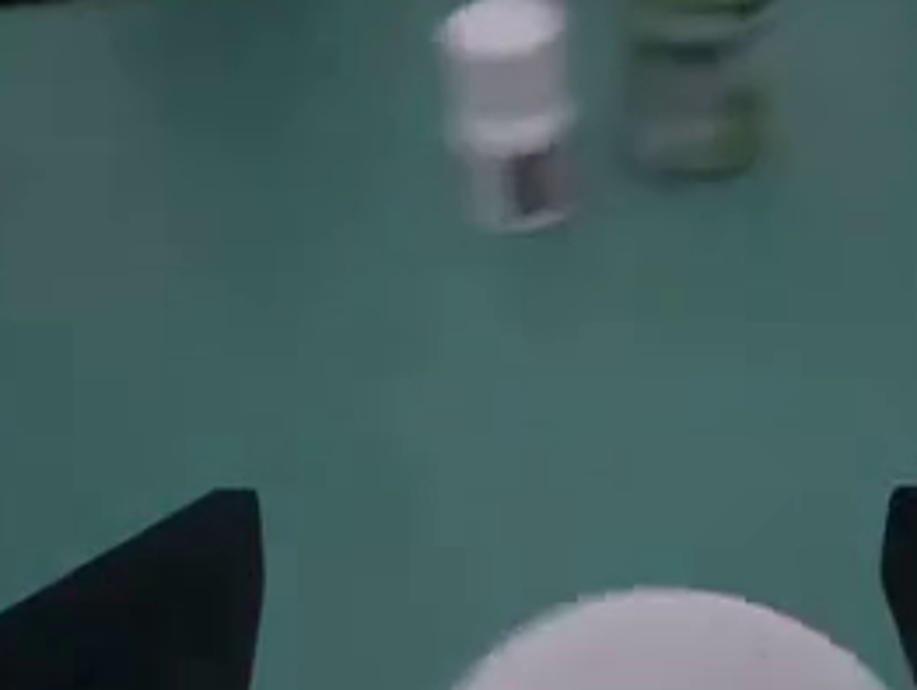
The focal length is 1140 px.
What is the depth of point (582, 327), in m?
0.332
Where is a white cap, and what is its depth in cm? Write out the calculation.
Pixel: (509, 26)
Edge pixels: (447, 68), (564, 49)
Apparent span = √((564 - 447)² + (68 - 49)²) = 119 px
Physical span ≈ 3.4 cm
Depth = focal length · physical span / apparent span = 1140 · 3.4 / 119 = 32.6 cm
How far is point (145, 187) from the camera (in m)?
0.401
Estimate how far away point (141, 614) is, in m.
0.078
